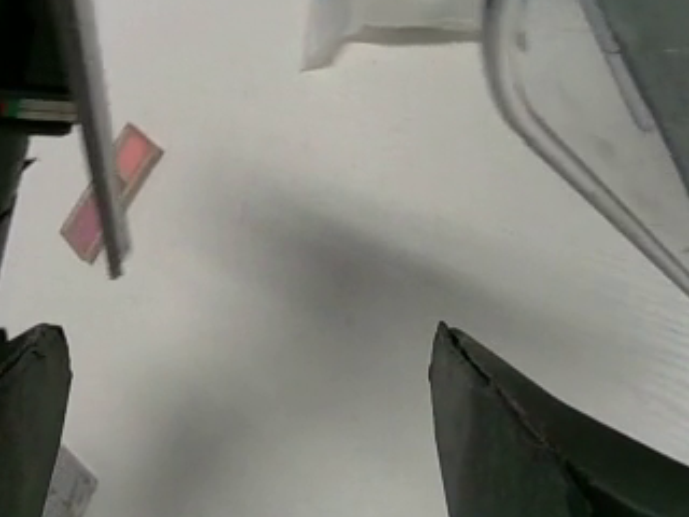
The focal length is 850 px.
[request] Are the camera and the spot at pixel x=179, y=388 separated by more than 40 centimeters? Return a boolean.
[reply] true
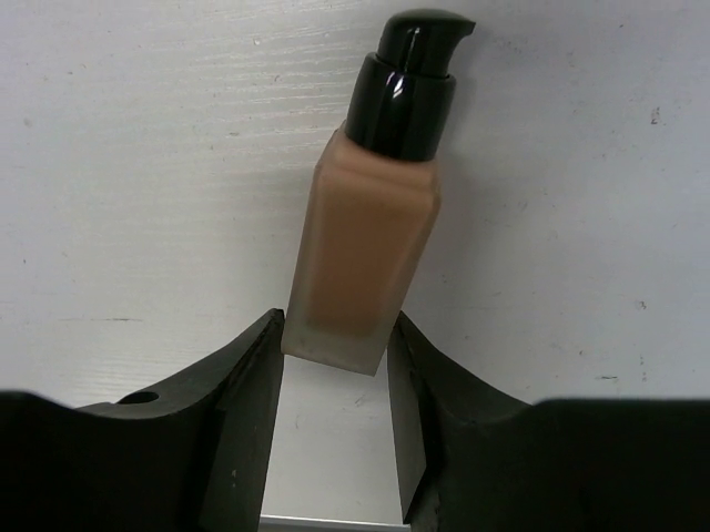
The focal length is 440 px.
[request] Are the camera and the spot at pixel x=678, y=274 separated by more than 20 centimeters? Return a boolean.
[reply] false
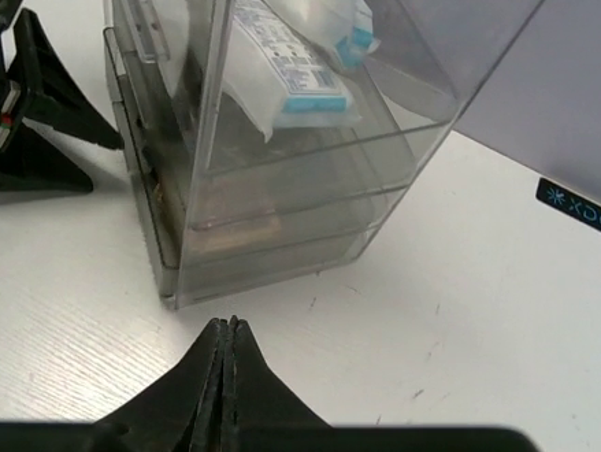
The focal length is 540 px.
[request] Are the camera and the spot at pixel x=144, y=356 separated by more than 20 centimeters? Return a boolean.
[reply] true
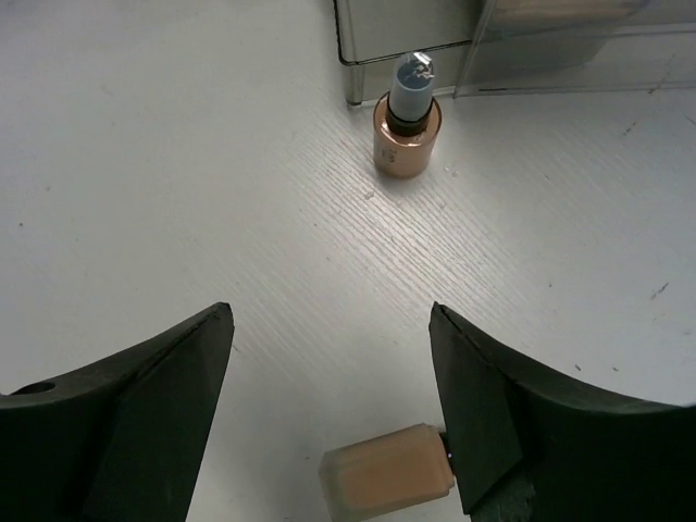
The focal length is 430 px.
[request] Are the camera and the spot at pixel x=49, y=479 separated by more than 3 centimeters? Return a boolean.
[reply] true
